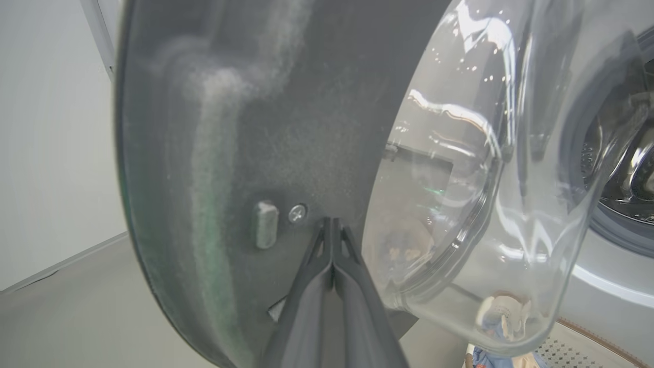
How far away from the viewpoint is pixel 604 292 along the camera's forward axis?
375 mm

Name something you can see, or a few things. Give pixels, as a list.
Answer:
- washing machine door [245, 128]
